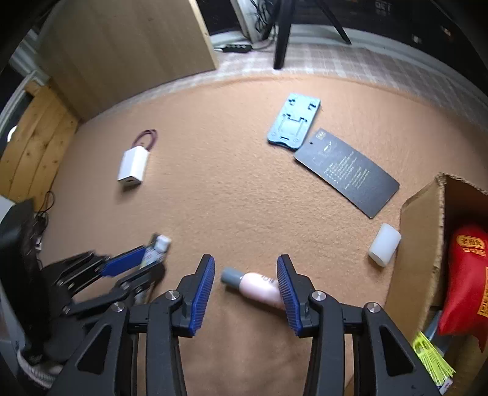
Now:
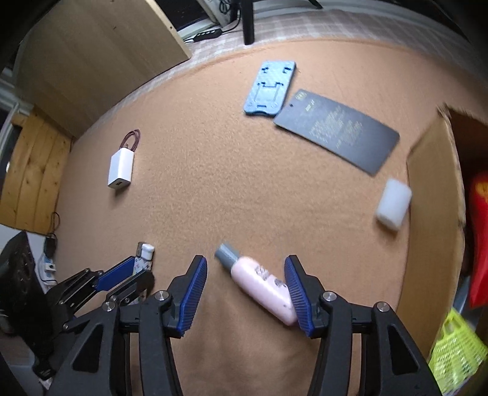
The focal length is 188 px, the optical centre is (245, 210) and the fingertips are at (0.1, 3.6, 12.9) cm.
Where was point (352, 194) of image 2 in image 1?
[351, 232]
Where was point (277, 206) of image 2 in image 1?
[287, 233]
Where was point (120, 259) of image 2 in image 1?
[129, 248]
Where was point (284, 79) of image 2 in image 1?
[308, 115]
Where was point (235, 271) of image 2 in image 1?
[243, 284]
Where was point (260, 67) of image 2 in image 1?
[287, 97]
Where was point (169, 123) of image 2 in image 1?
[190, 132]
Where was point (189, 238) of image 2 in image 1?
[199, 248]
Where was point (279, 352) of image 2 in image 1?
[272, 359]
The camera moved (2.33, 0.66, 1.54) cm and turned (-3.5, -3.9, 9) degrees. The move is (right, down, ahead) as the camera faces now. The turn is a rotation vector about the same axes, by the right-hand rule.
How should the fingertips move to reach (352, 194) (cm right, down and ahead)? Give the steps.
In image 1: (351, 232)
Lens distortion: too large to triangulate
Depth by eye ≈ 11.7 cm
Right of the camera ≈ 7.6 cm
Down from the camera ≈ -1.1 cm
From the fingertips = (right, down, depth) - fingertips = (7.6, -1.1, 11.7) - (0.1, 3.6, 12.9) = (7.5, -4.7, -1.2) cm
Would closing now pinch that exact spot? no
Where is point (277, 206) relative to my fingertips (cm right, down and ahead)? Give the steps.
In image 1: (287, 233)
Lens distortion: small
With the camera's turn undone = (287, 233) rotated by (3.5, 3.9, -9) degrees = (303, 214)
Shift in x = 303 - 277 = 26 px
Pixels from centre = 303 - 245 = 58 px
Depth = (focal length · move right - pixels from centre · move ahead) / shift = (188 · 2.33 - 58 · 1.54) / 26 = (438.04 - 89.32) / 26 = 348.72 / 26 = 13.4 cm
Right of the camera = (x - centre x) · depth / focal length = (277 - 245) · 13.4 / 188 = 2.3 cm
Down from the camera = (y - centre y) · depth / focal length = (206 - 210) · 13.4 / 188 = -0.3 cm
From the fingertips = (right, down, depth) - fingertips = (2.3, -0.3, 13.4) - (0.1, 3.6, 12.9) = (2.2, -3.9, 0.5) cm
Would closing now pinch that exact spot? no
